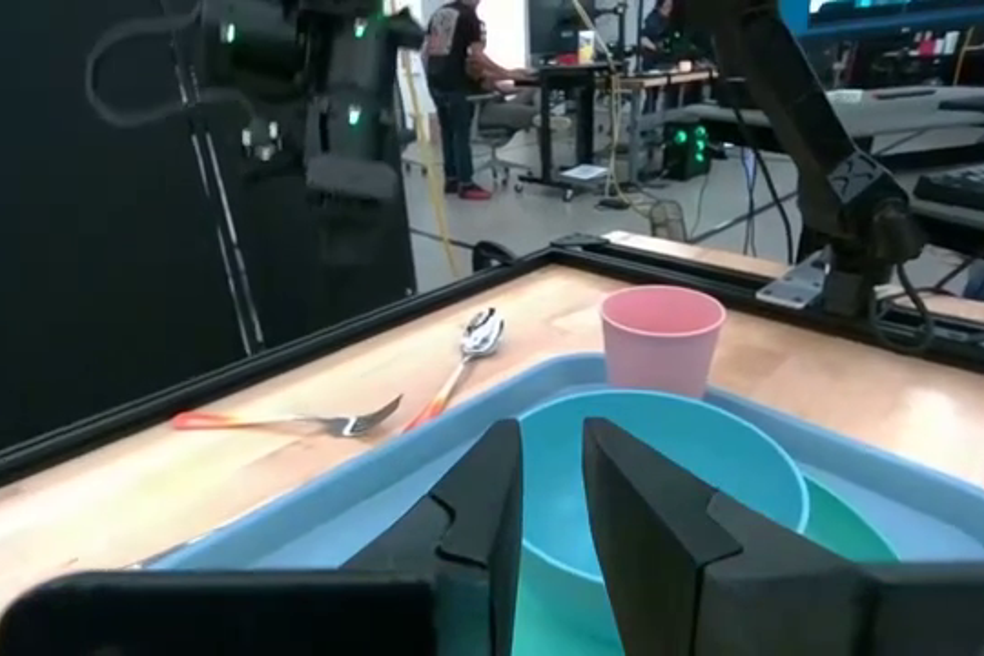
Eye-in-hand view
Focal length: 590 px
The arm's lateral step to align the jaws with the pink cup is 127 millimeters right.
Moving straight along its axis, the tool tip reaches the level of the utensil located at (x=350, y=425) after 335 millimeters.
The TCP must translate sideways to align with the utensil located at (x=350, y=425), by 127 millimeters left.
Along where the gripper points, the separation between its tips and the pink cup is 300 millimeters.
